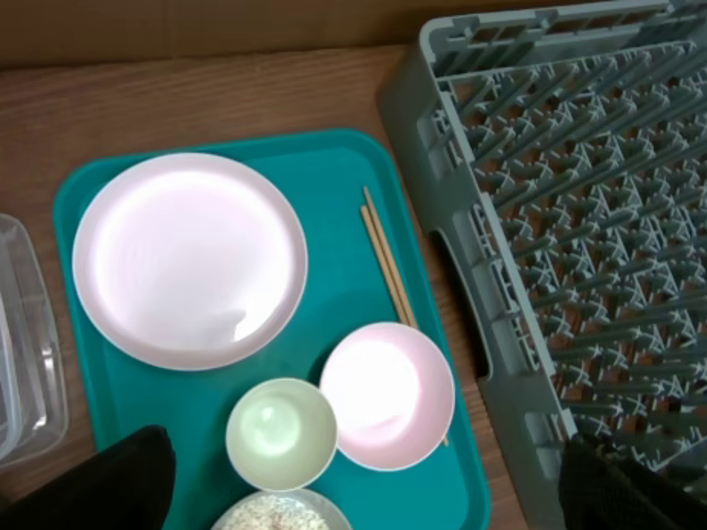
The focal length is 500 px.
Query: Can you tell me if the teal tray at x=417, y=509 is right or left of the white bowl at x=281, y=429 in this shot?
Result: right
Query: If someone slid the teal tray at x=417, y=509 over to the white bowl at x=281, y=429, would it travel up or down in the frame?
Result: up
